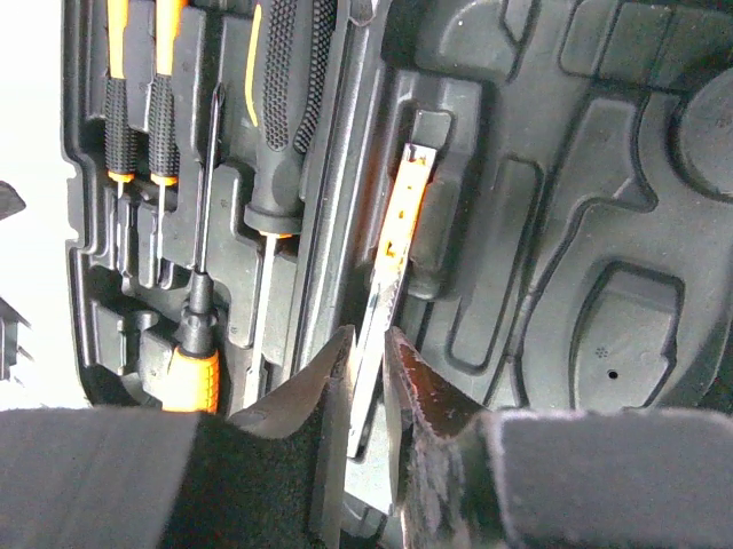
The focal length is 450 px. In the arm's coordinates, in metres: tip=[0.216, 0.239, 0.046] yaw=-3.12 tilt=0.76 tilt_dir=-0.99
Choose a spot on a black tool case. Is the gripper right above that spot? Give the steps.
Black tool case: pixel (570, 271)
Where the gripper would land: (401, 312)
Error right in the picture ≈ 0.058 m
Error up in the picture ≈ 0.022 m
Picture right, in the arm's axes = (cos(yaw), sin(yaw)) = (cos(-3.12), sin(-3.12)) = (-1.000, -0.022)
Picture up, in the arm's axes = (-sin(yaw), cos(yaw)) = (0.022, -1.000)
Move = error right * picture right + error up * picture up = 0.058 * (-1.000, -0.022) + 0.022 * (0.022, -1.000) = (-0.058, -0.023) m
New position = tip + move = (0.216, 0.239) + (-0.058, -0.023) = (0.158, 0.216) m
Distance to move = sqrt((-0.058)^2 + (-0.023)^2) = 0.062 m
Lined up (within 0.02 m)? 0.062 >= 0.02, so no
